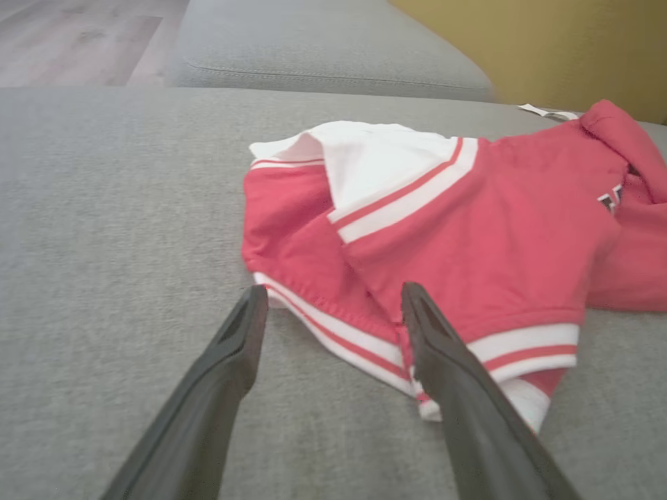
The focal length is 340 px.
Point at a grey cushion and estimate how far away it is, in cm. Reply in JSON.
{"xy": [303, 46], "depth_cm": 50.3}
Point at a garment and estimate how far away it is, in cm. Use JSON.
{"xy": [541, 224], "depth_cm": 15.9}
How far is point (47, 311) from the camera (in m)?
0.131
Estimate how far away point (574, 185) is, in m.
0.189
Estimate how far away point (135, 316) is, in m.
0.135
